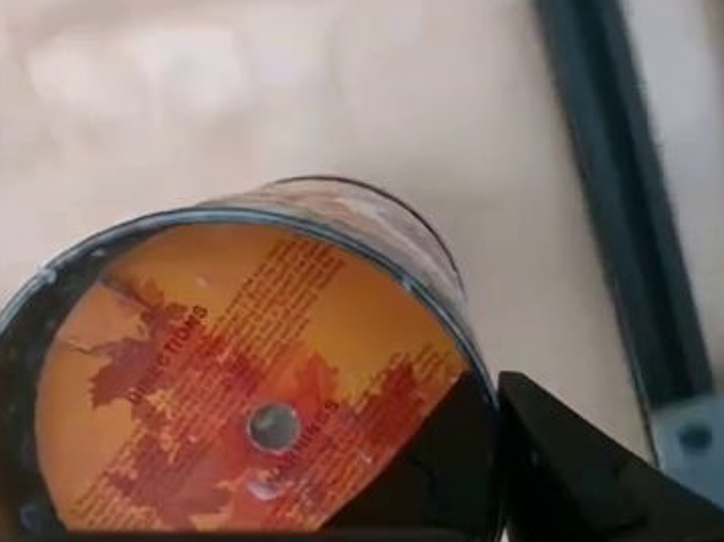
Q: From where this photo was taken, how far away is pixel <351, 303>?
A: 10.5 cm
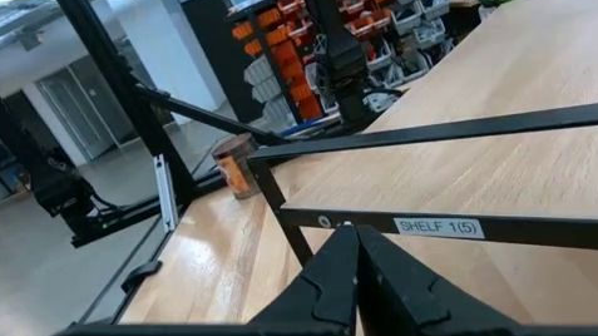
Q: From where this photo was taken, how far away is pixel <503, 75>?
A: 26.7 cm
